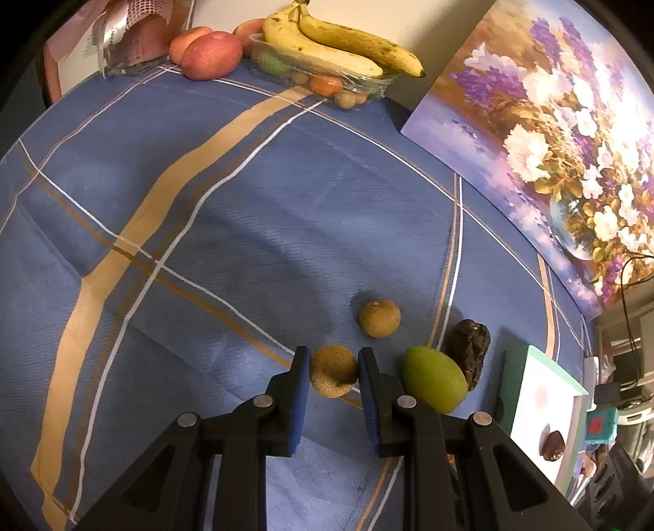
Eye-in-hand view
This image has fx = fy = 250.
Quick one: the spot at pixel column 122, row 206 nearer the lens than the spot at pixel column 392, row 394?
a. Yes b. No
b.
distance from the spot at pixel column 146, row 249 to the spot at pixel column 122, row 206?
a. 0.089 m b. 0.025 m c. 0.048 m
c.
Need the closer of the spot at pixel column 460, row 303 and the spot at pixel column 133, row 254 to the camera.
a. the spot at pixel column 133, row 254 b. the spot at pixel column 460, row 303
a.
Depth-wise, which is further back, the spot at pixel column 417, row 376 or the spot at pixel column 266, row 82?
a. the spot at pixel column 417, row 376 b. the spot at pixel column 266, row 82
b.
